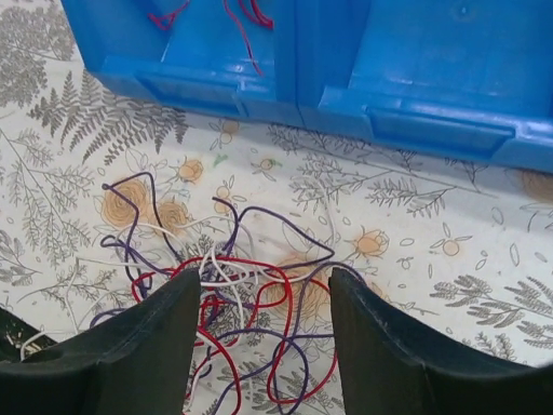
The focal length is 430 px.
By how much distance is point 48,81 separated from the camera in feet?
1.22

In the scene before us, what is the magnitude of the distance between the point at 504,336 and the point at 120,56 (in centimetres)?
29.4

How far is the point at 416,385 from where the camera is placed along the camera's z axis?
6.4 cm

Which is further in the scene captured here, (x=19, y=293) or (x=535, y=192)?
(x=19, y=293)

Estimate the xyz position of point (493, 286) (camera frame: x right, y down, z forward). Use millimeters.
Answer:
(126, 46, 245)

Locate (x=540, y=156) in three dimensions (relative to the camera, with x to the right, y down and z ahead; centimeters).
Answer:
(13.5, -2.6, 21.9)

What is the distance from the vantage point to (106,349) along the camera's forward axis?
7.7 centimetres

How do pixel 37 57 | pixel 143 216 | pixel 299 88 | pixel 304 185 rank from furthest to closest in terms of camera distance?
pixel 37 57, pixel 143 216, pixel 304 185, pixel 299 88

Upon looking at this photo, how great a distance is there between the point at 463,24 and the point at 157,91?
0.21 m

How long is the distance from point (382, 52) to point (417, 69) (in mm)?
27

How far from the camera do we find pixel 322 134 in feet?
0.97

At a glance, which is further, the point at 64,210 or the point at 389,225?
the point at 64,210

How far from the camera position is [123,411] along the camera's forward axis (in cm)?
7.2

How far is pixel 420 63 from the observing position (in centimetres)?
29.1

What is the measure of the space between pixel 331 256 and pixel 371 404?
181 millimetres

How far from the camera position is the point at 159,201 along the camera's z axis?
1.027ft

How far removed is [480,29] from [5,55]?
40.4 centimetres

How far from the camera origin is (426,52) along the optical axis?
292 millimetres

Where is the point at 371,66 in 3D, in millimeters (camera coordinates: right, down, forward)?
(65, -97, 299)

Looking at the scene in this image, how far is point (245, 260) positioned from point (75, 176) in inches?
6.46

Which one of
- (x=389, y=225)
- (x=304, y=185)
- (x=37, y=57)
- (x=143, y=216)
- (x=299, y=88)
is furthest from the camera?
(x=37, y=57)

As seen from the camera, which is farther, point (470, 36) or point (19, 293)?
point (19, 293)

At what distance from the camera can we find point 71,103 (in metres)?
0.36
